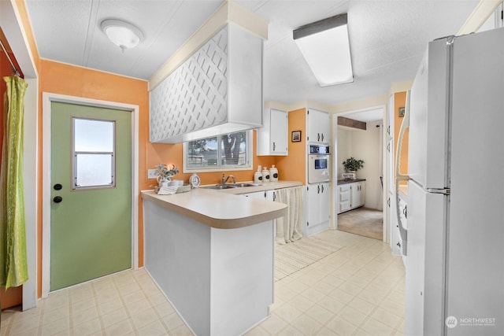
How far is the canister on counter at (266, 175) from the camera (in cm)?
407.4
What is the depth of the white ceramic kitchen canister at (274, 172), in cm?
422.3
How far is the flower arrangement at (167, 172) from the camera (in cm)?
270.5
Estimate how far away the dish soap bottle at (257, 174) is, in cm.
400.0
